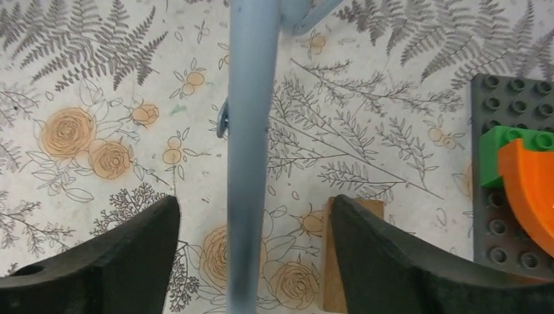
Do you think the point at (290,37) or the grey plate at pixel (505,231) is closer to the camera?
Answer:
The grey plate at pixel (505,231).
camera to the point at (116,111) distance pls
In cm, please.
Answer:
25.7 cm.
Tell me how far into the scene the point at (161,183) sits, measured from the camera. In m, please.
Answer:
0.238 m.
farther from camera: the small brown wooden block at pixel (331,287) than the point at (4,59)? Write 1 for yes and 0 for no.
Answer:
0
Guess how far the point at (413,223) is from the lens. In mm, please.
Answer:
228 mm.
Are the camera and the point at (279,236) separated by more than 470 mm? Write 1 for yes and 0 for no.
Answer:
0
